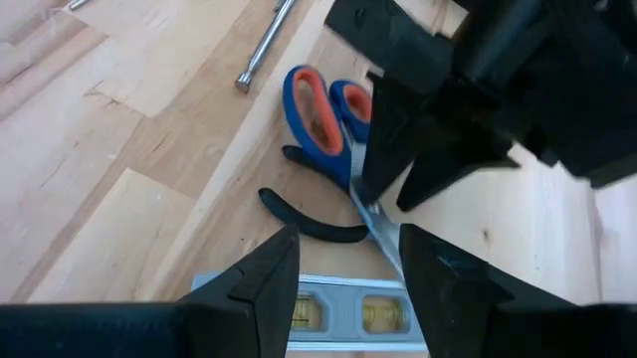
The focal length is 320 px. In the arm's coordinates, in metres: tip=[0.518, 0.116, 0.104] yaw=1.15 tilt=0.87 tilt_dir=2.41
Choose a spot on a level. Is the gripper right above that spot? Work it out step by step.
Level: at (338, 313)
Going straight down, the gripper lands at: (280, 278)
Gap right in the picture ≈ 0.033 m
Gap up in the picture ≈ -0.019 m
Picture right, in the arm's axes = (cos(yaw), sin(yaw)) = (cos(1.15), sin(1.15)) = (0.408, 0.913)
Picture up, in the arm's axes = (-sin(yaw), cos(yaw)) = (-0.913, 0.408)
Move = gap right · picture right + gap up · picture up = 0.033 · (0.408, 0.913) + (-0.019) · (-0.913, 0.408) = (0.031, 0.022) m
Goal = tip + move = (0.518, 0.116) + (0.031, 0.022) = (0.549, 0.138) m
Length of the move = √(0.031² + 0.022²) = 0.038 m
Lined up (within 0.02 m)? 0.038 ≥ 0.02, so no
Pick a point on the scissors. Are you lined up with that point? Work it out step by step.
Scissors: at (317, 111)
Going straight down, the gripper lands at: (280, 278)
Gap right in the picture ≈ 0.017 m
Gap up in the picture ≈ 0.119 m
Picture right, in the arm's axes = (cos(yaw), sin(yaw)) = (cos(1.15), sin(1.15)) = (0.408, 0.913)
Picture up, in the arm's axes = (-sin(yaw), cos(yaw)) = (-0.913, 0.408)
Move = gap right · picture right + gap up · picture up = 0.017 · (0.408, 0.913) + 0.119 · (-0.913, 0.408) = (-0.102, 0.064) m
Goal = tip + move = (0.518, 0.116) + (-0.102, 0.064) = (0.416, 0.180) m
Length of the move = √((-0.102)² + 0.064²) = 0.120 m
Lined up (within 0.02 m)? 0.120 ≥ 0.02, so no
